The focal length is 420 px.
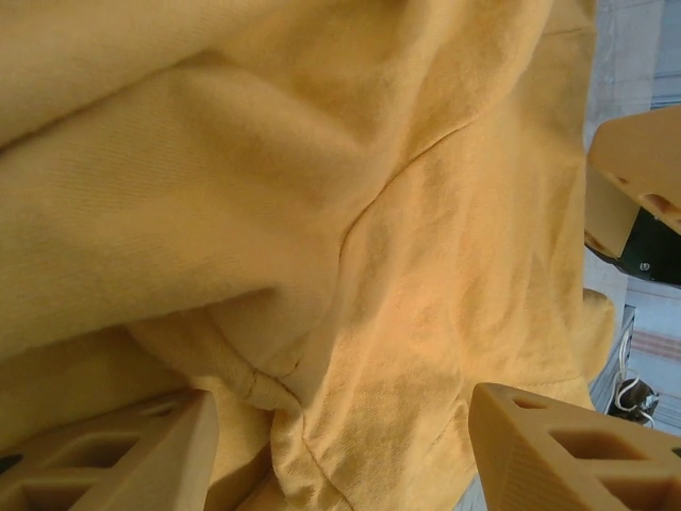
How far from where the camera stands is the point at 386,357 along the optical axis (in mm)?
117

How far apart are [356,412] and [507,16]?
116 mm

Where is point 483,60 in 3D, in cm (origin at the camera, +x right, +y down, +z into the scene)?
(4.0, -5.2, 11.0)

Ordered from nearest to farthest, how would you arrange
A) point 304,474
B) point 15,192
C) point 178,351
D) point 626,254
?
point 15,192
point 178,351
point 304,474
point 626,254

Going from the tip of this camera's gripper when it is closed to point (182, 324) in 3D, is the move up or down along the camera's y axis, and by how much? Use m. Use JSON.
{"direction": "up", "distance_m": 0.021}

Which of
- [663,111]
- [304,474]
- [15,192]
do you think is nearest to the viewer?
[15,192]

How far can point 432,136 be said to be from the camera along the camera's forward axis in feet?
0.342

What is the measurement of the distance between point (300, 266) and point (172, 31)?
1.77 inches

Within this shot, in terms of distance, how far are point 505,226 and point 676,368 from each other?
0.562 meters

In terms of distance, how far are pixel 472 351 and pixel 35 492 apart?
12.9 cm

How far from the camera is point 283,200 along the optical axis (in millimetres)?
81

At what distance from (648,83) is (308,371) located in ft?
1.447

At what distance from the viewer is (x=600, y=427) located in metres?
0.071

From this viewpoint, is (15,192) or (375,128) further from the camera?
(375,128)

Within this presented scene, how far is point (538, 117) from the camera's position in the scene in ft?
0.516

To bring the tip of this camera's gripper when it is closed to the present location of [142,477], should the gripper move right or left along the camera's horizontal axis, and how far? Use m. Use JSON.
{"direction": "left", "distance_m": 0.030}

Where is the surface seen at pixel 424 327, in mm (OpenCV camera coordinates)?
(26, 22, 122)

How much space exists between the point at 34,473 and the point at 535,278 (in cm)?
16.5

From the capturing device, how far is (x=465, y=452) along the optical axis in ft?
0.519

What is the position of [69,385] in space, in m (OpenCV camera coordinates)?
(-0.047, 0.024, 0.073)

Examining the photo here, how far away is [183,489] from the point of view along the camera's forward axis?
7.6 centimetres

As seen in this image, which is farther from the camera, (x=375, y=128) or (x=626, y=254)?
(x=626, y=254)

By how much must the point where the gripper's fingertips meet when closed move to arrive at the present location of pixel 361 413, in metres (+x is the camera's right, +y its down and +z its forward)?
(0.006, 0.010, 0.020)

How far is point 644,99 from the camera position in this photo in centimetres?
37.2

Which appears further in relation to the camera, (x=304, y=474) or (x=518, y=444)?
(x=304, y=474)

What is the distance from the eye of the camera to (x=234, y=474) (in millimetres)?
98

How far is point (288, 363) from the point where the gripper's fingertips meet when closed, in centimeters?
1.7
